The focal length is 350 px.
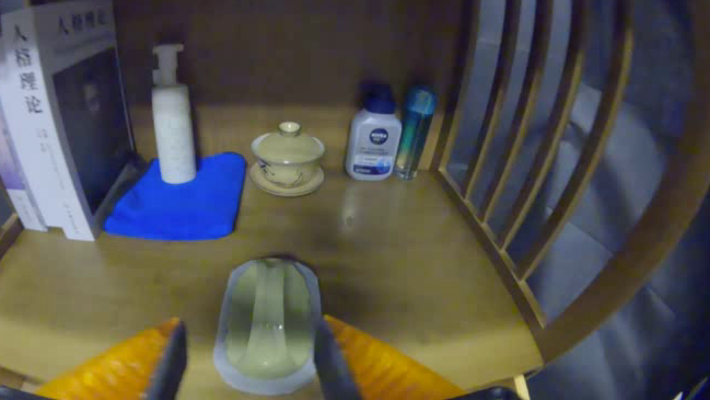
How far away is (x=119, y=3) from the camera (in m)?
0.27

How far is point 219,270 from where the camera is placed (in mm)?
292

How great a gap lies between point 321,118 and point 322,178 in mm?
87

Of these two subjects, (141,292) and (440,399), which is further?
(141,292)

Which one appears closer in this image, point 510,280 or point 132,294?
point 132,294

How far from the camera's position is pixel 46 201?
0.807ft

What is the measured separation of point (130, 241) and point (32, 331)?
150mm

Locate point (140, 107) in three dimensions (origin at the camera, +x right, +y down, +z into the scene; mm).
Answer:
(-260, -133, 364)

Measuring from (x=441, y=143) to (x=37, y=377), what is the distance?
1.761 ft

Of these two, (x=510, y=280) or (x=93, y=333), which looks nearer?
(x=93, y=333)

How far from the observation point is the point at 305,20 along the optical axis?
349mm

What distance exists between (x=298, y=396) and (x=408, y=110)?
0.37m

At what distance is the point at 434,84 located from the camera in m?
0.43

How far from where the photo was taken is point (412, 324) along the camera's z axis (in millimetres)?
274

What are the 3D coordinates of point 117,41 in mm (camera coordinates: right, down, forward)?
(-261, -215, 299)

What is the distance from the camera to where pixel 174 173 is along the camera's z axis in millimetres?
373

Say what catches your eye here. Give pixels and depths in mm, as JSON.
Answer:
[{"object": "countertop", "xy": [414, 269], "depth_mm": 335}, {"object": "white pump bottle", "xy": [174, 115], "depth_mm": 340}, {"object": "pale green dish", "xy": [268, 323], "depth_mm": 198}, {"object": "blue cloth", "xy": [184, 208], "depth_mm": 333}, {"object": "lidded teacup", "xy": [289, 158], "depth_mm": 368}, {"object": "small white bottle", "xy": [373, 137], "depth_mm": 423}]

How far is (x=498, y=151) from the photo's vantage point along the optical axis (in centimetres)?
37.6
